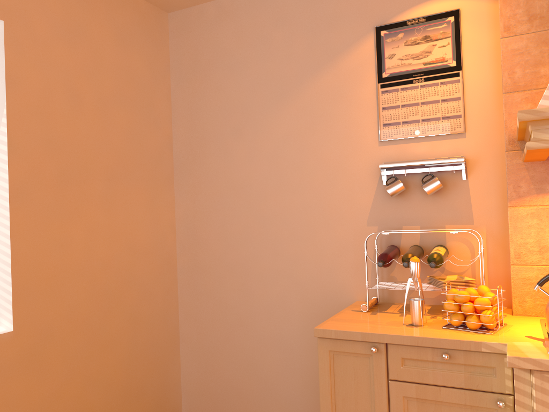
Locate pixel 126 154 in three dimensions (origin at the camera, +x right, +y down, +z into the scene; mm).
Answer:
(-847, -297, 2727)

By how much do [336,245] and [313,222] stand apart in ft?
0.60

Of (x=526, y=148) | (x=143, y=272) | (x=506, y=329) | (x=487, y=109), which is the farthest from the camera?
(x=143, y=272)

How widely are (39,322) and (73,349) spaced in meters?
0.25

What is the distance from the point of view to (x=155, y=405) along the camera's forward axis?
2.85 metres

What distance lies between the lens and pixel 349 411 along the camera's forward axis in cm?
196

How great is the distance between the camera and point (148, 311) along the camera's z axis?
112 inches

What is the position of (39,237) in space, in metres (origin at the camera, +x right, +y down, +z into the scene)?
(-1.09, 0.15, 2.21)

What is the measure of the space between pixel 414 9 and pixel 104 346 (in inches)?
93.6

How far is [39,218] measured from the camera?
2210 mm

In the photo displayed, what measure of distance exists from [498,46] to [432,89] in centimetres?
34

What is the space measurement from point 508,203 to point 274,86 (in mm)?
1408

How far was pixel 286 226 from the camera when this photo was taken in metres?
2.74

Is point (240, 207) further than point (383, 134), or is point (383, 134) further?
point (240, 207)

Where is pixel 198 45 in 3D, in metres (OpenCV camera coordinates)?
(-0.48, -1.02, 3.01)

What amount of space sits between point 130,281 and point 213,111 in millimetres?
1135

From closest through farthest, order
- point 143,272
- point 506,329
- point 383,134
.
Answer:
point 506,329, point 383,134, point 143,272

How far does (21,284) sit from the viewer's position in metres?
2.11

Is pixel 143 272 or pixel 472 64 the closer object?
pixel 472 64

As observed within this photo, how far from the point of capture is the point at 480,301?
6.06 feet

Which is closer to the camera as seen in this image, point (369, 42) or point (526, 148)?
point (526, 148)

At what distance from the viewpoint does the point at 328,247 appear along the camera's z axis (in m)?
2.63

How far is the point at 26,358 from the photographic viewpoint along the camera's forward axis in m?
2.12
